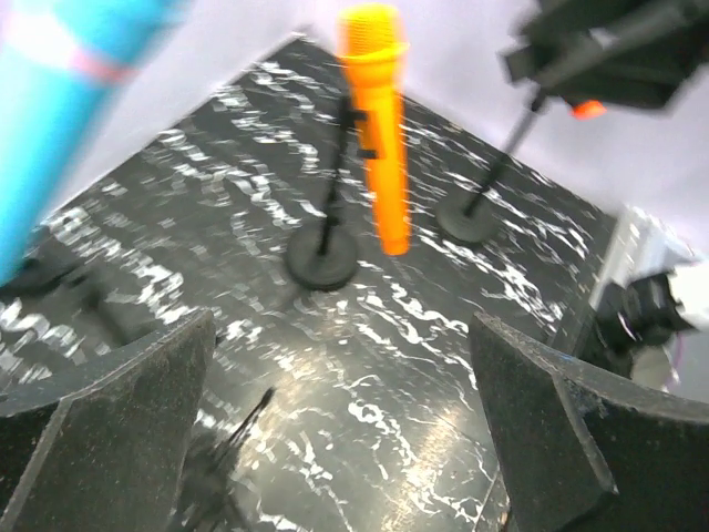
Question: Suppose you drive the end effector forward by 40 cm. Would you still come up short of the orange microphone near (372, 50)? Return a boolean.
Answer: False

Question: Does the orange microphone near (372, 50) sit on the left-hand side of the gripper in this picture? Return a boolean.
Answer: False

